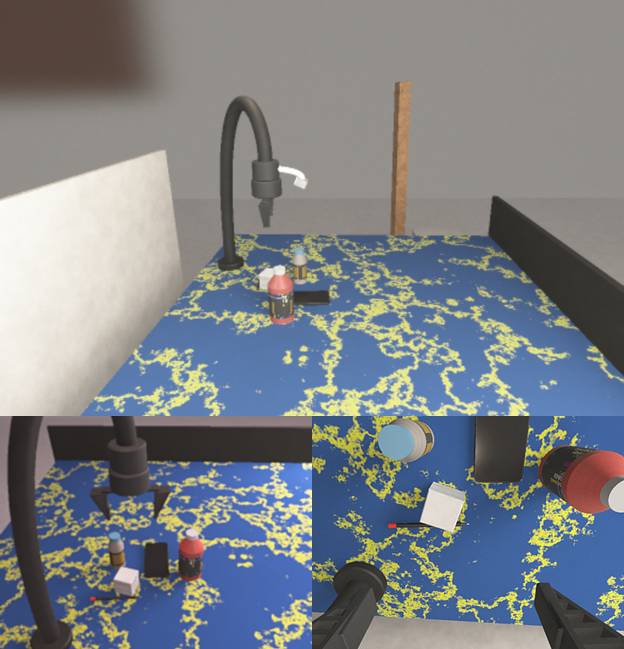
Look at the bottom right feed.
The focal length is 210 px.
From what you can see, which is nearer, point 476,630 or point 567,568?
point 567,568

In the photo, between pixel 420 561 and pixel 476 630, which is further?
pixel 476 630

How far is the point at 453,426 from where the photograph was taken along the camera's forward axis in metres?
0.285

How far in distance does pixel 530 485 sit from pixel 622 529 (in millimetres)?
177

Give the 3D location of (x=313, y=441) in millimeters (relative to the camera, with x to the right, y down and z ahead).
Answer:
(-213, -126, 292)

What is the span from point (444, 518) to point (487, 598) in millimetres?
207

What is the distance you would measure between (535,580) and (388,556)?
27.1 cm

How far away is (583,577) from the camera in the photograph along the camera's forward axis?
0.395m

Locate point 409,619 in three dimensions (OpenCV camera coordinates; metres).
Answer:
(-0.205, 0.305, 0.741)

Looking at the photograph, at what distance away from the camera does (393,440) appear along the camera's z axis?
19.4 centimetres

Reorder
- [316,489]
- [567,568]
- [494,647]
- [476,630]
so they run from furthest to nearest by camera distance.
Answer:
[476,630], [494,647], [567,568], [316,489]

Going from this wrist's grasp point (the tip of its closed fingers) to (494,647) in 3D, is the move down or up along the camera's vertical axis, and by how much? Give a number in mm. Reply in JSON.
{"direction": "down", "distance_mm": 328}

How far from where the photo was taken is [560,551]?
37.0 centimetres

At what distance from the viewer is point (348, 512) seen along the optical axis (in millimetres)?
338

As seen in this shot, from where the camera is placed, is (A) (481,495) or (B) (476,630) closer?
(A) (481,495)

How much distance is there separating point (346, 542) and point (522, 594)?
1.097ft

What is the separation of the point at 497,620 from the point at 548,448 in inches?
13.46

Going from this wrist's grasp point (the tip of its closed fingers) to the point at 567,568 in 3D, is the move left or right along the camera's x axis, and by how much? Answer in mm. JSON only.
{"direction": "right", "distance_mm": 188}

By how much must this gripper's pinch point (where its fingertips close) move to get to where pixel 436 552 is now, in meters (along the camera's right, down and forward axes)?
(-0.047, -0.004, 0.242)

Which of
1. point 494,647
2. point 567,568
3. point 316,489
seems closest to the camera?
point 316,489

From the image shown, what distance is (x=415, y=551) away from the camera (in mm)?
369

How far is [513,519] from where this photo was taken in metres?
0.345

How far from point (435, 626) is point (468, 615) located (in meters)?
0.344

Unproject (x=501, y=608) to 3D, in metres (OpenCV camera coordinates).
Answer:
(0.068, 0.155, 0.429)

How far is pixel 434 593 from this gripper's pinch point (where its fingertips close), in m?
0.299

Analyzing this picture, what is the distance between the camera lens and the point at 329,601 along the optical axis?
0.419 metres

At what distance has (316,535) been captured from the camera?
35.6 cm
